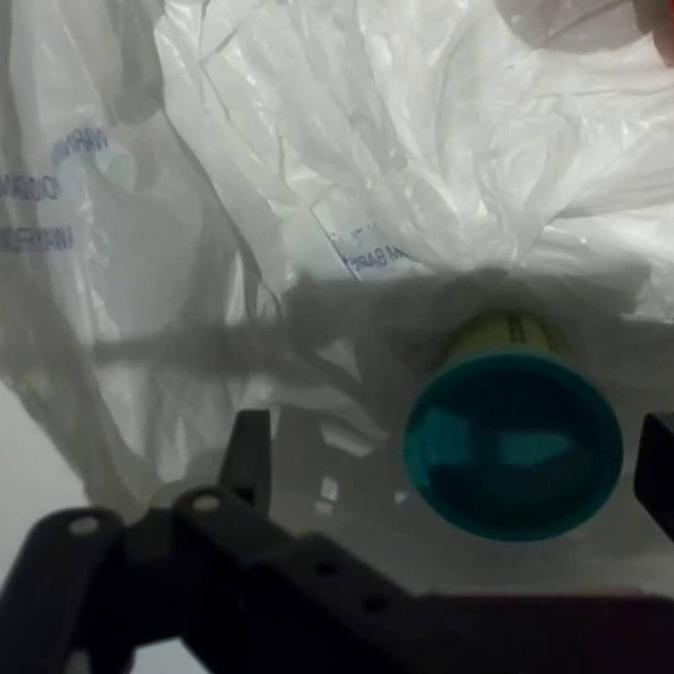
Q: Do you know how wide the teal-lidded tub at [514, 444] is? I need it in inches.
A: Approximately 2.0 in
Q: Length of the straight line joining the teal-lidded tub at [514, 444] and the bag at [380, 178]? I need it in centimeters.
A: Approximately 8.4 cm
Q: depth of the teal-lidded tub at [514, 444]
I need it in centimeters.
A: Approximately 17.0 cm
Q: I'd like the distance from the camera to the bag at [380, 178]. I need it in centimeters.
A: Approximately 19.9 cm
